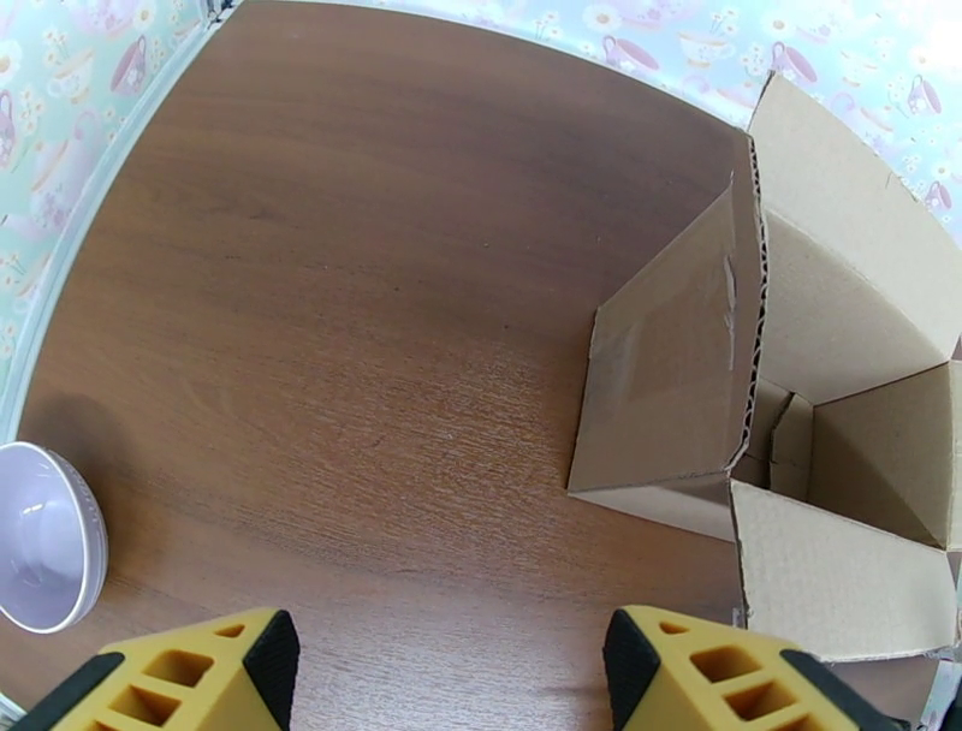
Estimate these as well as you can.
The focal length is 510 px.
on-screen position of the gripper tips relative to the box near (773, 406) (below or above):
Below.
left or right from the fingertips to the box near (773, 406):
Right.
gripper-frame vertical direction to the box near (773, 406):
Down.
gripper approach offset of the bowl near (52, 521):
11.4 cm.
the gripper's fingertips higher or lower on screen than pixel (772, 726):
Higher.
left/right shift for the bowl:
Left by 27.1 cm.
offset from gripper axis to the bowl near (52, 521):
Left by 27.1 cm and down by 11.1 cm.
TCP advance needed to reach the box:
24.2 cm.
